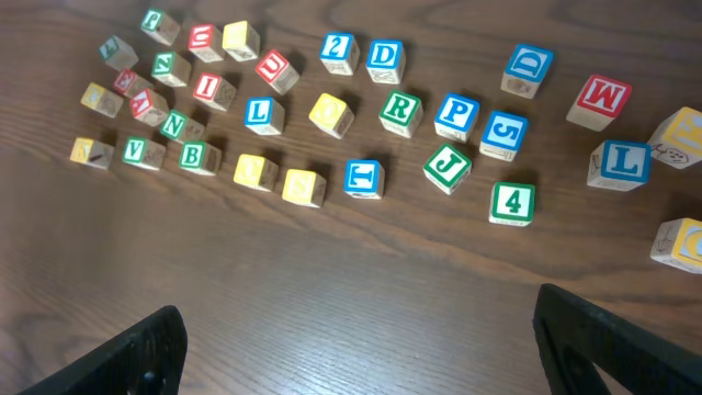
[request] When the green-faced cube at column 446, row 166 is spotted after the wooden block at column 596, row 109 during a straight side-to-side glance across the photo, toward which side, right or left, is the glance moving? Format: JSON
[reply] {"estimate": "left"}
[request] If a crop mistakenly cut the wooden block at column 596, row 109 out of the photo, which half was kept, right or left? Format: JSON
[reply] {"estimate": "left"}
